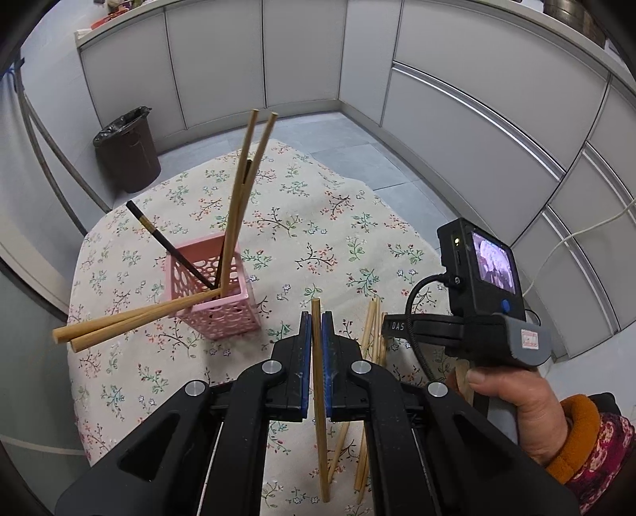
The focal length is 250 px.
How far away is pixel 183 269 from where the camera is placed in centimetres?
23.8

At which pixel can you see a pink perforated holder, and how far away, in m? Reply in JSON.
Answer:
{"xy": [221, 320], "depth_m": 0.227}

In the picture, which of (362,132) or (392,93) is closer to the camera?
(392,93)

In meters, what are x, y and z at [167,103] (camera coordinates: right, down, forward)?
(-0.673, -0.697, 0.769)

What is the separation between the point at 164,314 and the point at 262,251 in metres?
0.200

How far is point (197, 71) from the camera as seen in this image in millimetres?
722

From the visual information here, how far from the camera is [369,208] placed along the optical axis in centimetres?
39.8

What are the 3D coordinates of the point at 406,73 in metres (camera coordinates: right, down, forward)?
(0.326, -0.684, 0.665)

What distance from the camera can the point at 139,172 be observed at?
76.2 centimetres

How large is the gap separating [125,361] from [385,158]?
1.068m

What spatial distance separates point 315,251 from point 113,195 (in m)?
1.028

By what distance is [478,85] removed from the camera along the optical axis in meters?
0.451

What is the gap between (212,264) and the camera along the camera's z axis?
9.90 inches

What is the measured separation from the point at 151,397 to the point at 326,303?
10.19 inches

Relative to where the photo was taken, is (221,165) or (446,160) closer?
(221,165)

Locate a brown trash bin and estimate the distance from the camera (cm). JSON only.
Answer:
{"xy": [127, 148], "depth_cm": 64.1}

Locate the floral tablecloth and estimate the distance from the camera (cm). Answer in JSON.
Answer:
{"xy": [318, 239], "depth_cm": 35.6}

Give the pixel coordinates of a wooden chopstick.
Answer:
[319, 397]

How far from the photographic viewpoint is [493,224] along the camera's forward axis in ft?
2.046

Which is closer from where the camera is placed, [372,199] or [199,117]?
[372,199]

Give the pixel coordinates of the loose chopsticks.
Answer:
[376,333]

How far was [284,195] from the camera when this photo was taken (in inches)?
15.32
